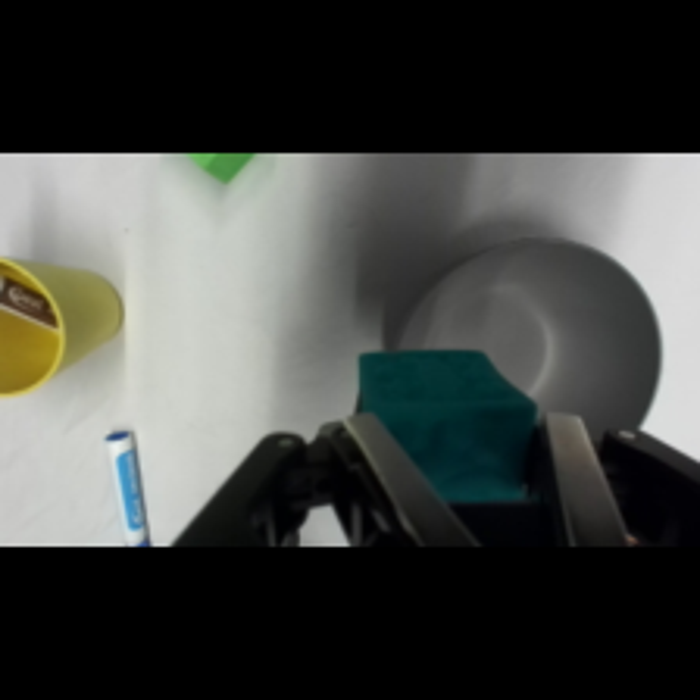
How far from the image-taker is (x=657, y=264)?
28.9 cm

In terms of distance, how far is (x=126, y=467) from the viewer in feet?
0.97

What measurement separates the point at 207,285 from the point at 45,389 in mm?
152

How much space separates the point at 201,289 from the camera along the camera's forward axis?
27.9 cm

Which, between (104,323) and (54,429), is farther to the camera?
(54,429)

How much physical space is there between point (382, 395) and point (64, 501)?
329 mm

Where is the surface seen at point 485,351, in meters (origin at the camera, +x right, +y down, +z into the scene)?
(0.105, -0.002, 0.295)

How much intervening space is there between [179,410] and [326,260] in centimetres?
16.5

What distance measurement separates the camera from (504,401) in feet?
0.40

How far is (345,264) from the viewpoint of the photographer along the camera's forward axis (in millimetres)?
279

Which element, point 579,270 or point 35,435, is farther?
point 35,435

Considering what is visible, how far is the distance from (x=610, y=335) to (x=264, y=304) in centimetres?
24.9

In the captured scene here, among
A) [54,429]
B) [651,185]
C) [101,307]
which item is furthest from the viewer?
[54,429]

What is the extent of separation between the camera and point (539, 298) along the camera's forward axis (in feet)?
0.93

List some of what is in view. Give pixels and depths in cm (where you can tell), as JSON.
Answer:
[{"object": "light green cube", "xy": [223, 164]}, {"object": "blue-and-white marker", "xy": [129, 485], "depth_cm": 29.9}, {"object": "bowl", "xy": [548, 320], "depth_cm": 29.0}, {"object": "yellow cup", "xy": [89, 314], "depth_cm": 23.2}, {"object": "blue cube", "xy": [451, 423], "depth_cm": 12.0}]

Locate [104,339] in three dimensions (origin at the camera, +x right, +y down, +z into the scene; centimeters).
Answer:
(-17.2, -1.1, 26.4)

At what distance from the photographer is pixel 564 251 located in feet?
0.78

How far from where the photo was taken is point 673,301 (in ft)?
0.97
